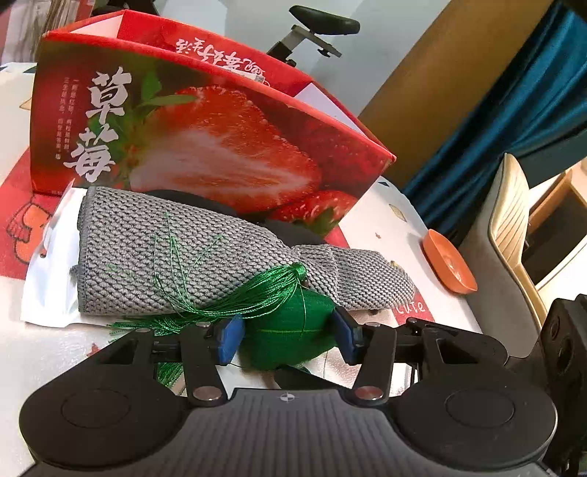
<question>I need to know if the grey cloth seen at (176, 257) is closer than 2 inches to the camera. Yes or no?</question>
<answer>no</answer>
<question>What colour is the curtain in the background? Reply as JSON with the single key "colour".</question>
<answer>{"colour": "blue"}</answer>
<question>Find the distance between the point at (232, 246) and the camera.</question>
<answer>~6.2 inches</answer>
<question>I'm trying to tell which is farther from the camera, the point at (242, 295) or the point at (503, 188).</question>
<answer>the point at (503, 188)</answer>
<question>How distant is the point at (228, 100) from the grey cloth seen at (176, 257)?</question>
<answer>~4.0 inches</answer>
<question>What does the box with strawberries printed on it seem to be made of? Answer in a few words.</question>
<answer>Printed cardboard</answer>
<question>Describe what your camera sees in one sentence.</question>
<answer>My black gripper is around a shiny dark green object with green metallic strands, on a cluttered table with a grey textured cloth and a red box printed with strawberries, with a chair and a blue curtain behind.</answer>
